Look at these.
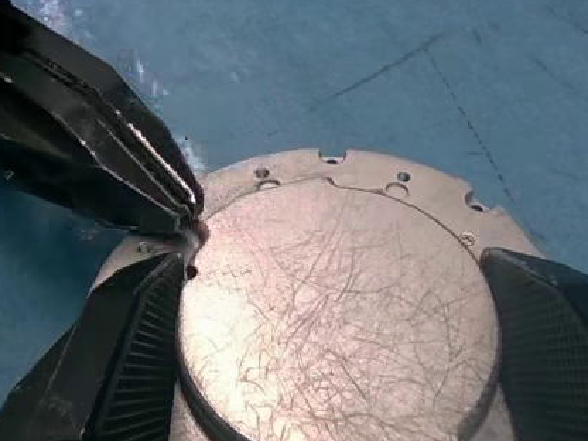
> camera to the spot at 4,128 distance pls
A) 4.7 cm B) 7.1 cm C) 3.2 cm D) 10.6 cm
D
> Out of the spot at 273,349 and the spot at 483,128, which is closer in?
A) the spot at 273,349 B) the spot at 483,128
A
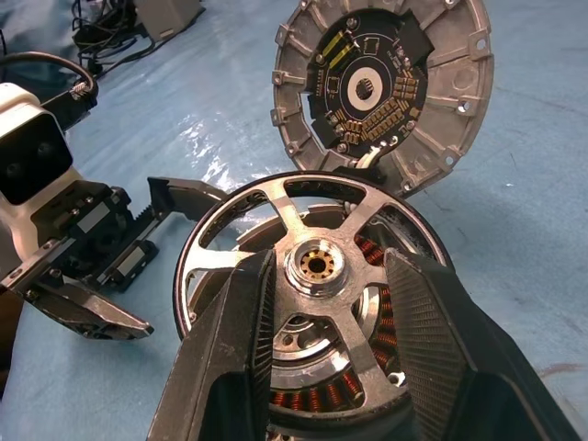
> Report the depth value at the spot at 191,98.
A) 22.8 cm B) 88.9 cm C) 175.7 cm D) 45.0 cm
D
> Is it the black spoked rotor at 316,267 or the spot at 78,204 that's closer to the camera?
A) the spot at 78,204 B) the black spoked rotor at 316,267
B
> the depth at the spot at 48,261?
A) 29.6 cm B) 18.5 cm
B
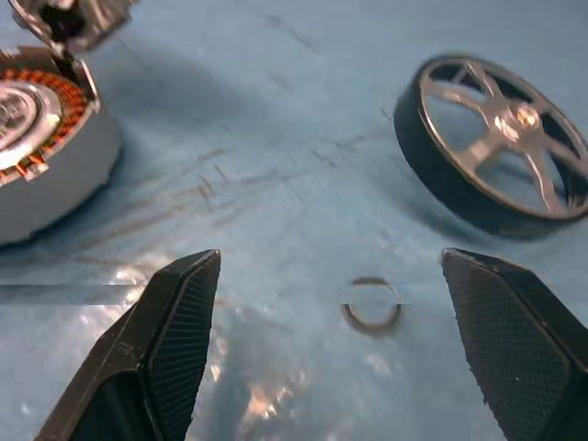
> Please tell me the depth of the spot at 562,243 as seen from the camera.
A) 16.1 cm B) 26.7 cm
A
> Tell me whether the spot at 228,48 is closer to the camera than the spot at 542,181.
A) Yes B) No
B
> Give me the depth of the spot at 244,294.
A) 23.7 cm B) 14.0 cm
B
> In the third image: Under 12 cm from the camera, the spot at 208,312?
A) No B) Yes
B
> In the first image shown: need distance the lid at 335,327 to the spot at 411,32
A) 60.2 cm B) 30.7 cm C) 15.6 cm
C
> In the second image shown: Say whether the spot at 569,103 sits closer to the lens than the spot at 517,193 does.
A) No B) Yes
A
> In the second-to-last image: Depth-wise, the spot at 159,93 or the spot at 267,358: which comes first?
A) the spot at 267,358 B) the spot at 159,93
A
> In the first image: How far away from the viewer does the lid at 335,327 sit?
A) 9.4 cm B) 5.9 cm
A
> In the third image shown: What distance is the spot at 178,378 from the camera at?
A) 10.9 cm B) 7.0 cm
B
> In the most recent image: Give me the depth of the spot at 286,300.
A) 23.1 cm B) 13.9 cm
B
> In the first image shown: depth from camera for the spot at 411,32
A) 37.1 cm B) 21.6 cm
B
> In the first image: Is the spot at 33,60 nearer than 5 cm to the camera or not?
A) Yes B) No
B
